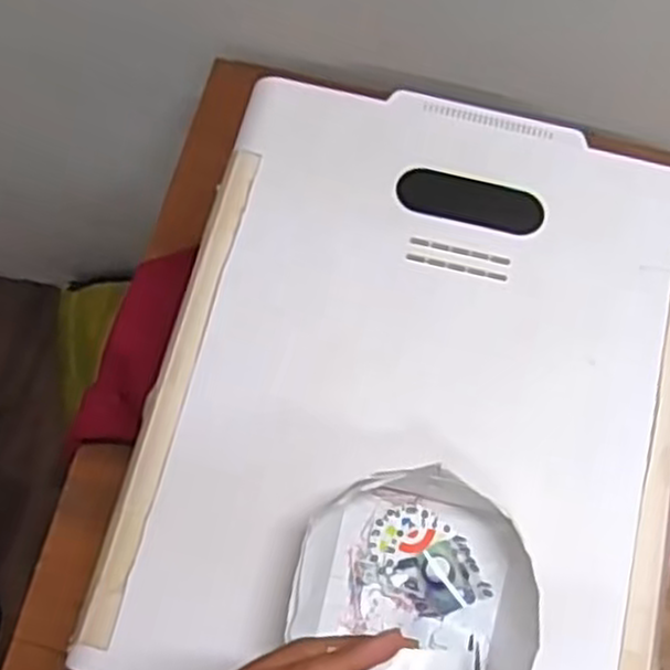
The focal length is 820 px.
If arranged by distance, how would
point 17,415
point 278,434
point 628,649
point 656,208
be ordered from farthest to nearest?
point 17,415, point 656,208, point 278,434, point 628,649

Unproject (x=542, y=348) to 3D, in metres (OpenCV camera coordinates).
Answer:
(0.163, 0.010, 0.632)

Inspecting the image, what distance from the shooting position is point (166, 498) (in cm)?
59.5

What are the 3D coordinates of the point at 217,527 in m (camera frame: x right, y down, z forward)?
(-0.084, 0.140, 0.592)

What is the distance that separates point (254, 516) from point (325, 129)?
1.100ft

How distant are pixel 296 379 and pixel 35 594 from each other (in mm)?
320

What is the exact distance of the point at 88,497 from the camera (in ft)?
2.53

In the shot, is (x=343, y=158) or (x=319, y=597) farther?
(x=343, y=158)

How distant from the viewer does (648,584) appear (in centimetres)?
55.6

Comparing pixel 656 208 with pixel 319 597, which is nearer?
pixel 319 597

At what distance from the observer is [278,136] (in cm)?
72.1

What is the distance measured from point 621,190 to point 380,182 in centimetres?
20.3

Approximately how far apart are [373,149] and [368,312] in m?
0.15

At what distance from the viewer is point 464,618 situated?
1.757ft

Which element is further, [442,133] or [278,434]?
[442,133]

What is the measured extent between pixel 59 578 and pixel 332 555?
313 mm

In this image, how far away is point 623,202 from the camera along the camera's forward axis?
0.68 metres

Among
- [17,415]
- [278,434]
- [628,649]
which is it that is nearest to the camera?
[628,649]

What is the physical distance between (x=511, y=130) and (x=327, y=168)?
167mm

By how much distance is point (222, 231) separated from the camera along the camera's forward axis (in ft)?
2.25

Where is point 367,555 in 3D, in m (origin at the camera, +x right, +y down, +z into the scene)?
(0.022, 0.155, 0.559)

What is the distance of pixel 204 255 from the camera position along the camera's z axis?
679 mm

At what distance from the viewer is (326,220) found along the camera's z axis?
68.6cm
